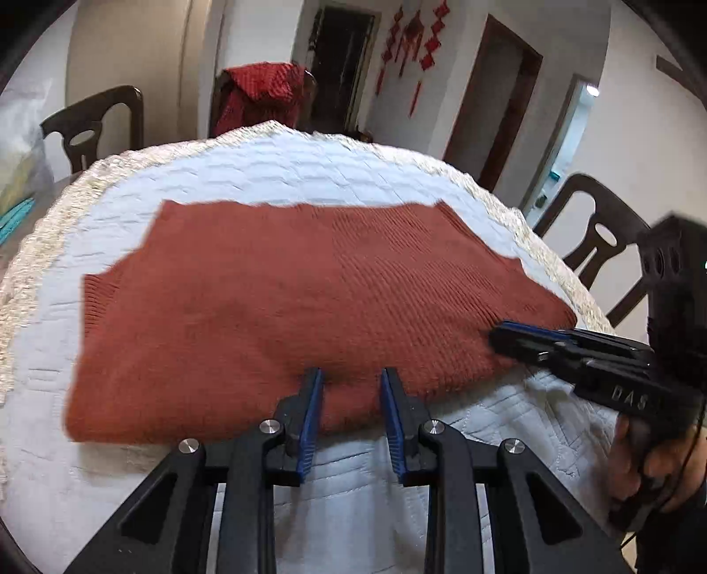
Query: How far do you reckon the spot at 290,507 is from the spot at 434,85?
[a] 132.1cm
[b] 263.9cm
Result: b
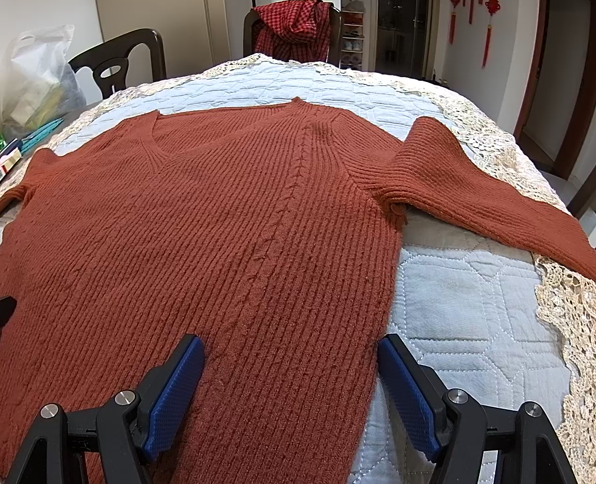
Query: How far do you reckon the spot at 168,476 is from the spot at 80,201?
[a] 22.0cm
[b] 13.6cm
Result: a
